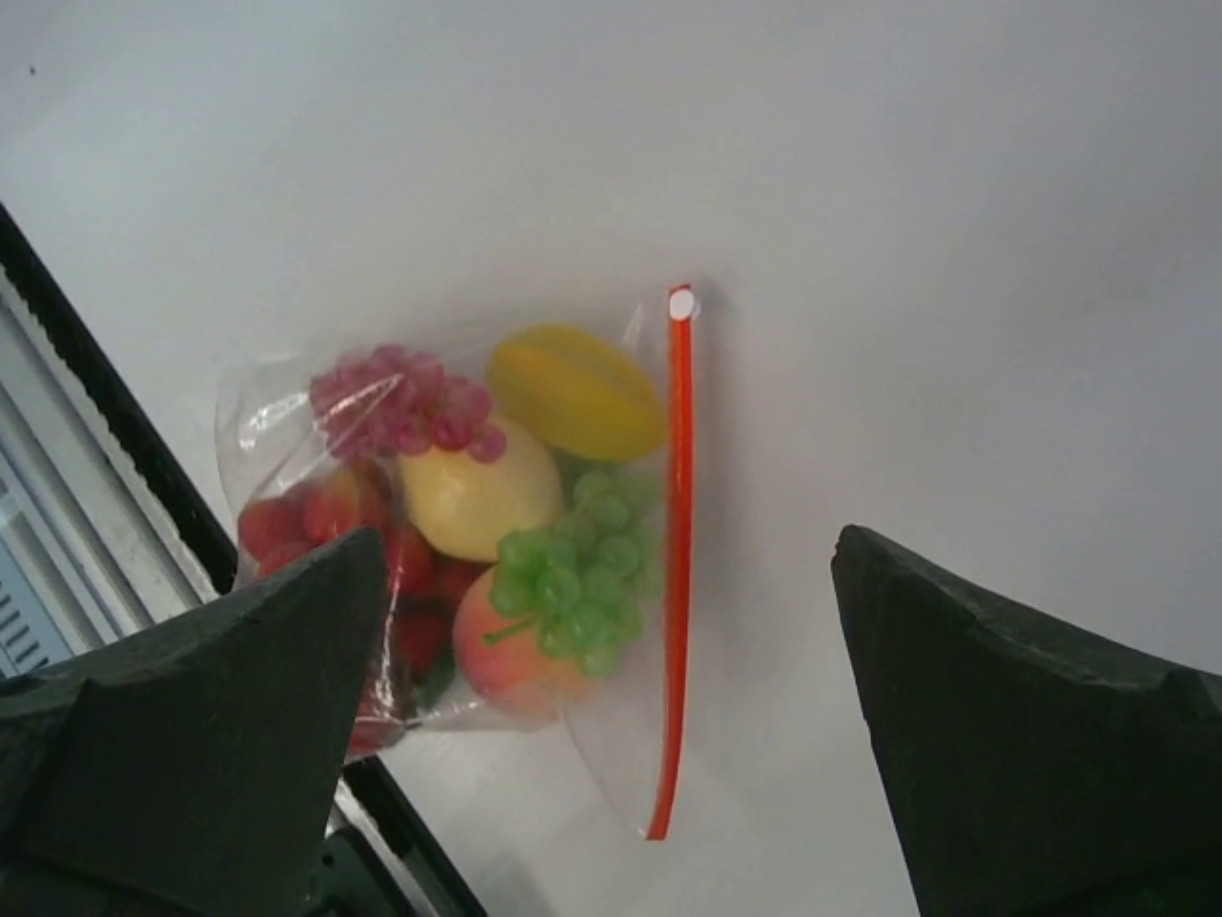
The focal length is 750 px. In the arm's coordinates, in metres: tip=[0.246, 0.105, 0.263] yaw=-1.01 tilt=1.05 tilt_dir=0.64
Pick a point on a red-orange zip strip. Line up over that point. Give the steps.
Red-orange zip strip: pixel (680, 297)
Spot straight below the gripper: (664, 559)
Gap right in the image ≈ 0.009 m
Gap up in the image ≈ 0.136 m
Image right, in the arm's axes = (cos(yaw), sin(yaw)) = (cos(-1.01), sin(-1.01)) = (0.532, -0.847)
Image up, in the arm's axes = (-sin(yaw), cos(yaw)) = (0.847, 0.532)
Move = gap right × image right + gap up × image up = 0.009 × (0.532, -0.847) + 0.136 × (0.847, 0.532) = (0.120, 0.065) m
Target = tip + move = (0.246, 0.105) + (0.120, 0.065) = (0.366, 0.170) m
Length of the move = √(0.120² + 0.065²) = 0.136 m
Already lined up (within 0.02 m)? 0.136 ≥ 0.02, so no
